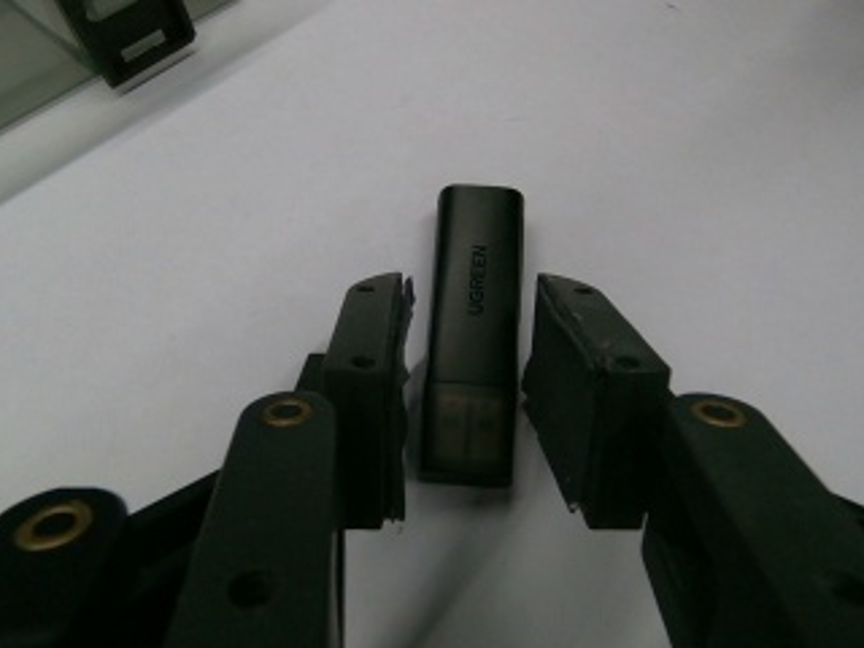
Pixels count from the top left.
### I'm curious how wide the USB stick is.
Roughly 16 millimeters.

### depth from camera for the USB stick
Roughly 102 millimeters.

